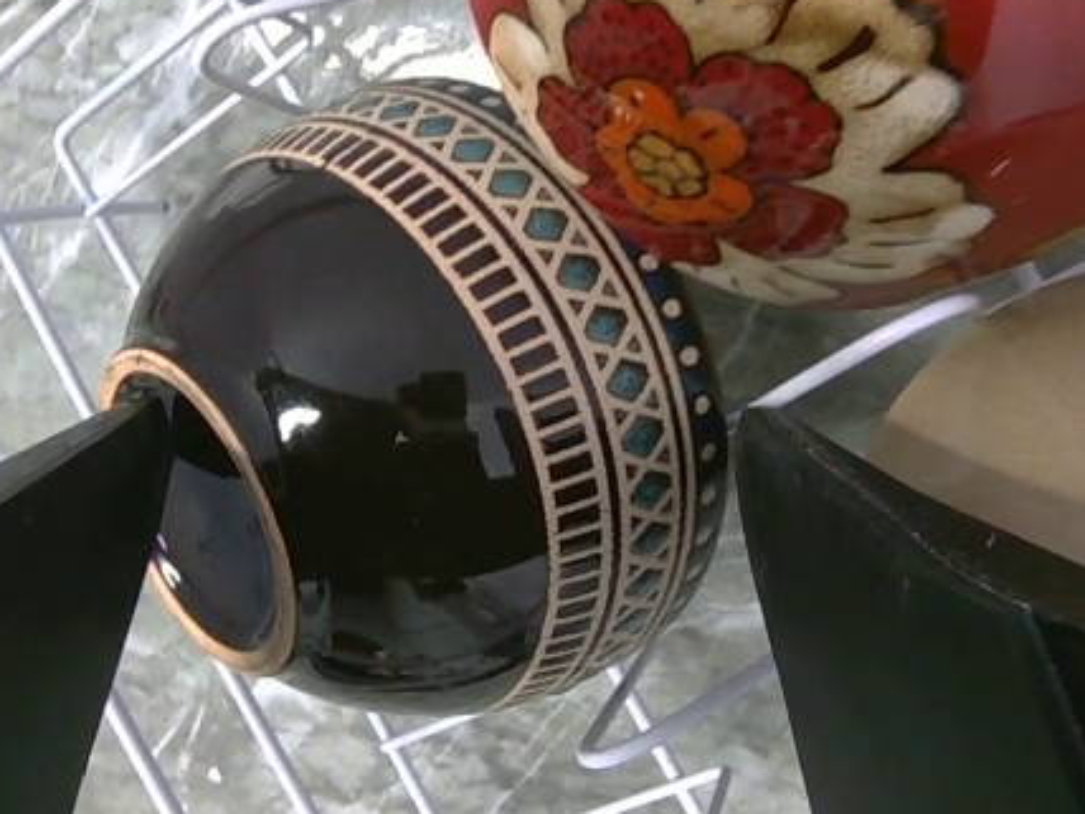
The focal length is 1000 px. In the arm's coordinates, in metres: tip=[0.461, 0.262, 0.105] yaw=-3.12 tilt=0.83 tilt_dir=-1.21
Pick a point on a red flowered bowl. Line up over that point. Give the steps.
Red flowered bowl: at (769, 6)
Where the gripper would land: (447, 427)
Gap right in the image ~ 0.047 m
Gap up in the image ~ 0.053 m
Image right, in the arm's axes = (cos(yaw), sin(yaw)) = (cos(-3.12), sin(-3.12)) = (-1.000, -0.022)
Image up, in the arm's axes = (-sin(yaw), cos(yaw)) = (0.022, -1.000)
Move = gap right * image right + gap up * image up = 0.047 * (-1.000, -0.022) + 0.053 * (0.022, -1.000) = (-0.046, -0.054) m
Target = tip + move = (0.461, 0.262) + (-0.046, -0.054) = (0.415, 0.208) m
Distance to move = sqrt((-0.046)**2 + (-0.054)**2) = 0.071 m
Lined up before the move (within 0.02 m)? 0.071 >= 0.02, so no
